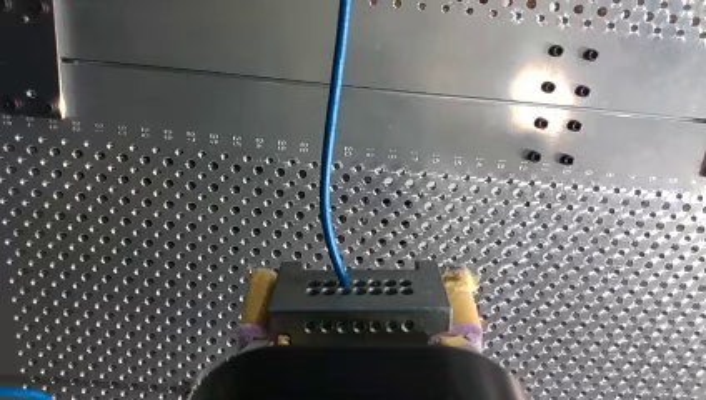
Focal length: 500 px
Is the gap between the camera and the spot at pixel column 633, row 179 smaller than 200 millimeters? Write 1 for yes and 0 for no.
0

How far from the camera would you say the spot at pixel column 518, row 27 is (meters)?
The spot at pixel column 518, row 27 sits about 0.419 meters away.

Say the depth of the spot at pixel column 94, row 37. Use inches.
16.4 inches, roughly.

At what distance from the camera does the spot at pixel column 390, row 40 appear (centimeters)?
It's 42.1 centimeters away.

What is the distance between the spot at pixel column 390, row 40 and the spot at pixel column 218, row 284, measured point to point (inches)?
Looks like 10.9 inches.

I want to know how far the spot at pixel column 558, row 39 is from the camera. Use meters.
Estimated at 0.423 meters.

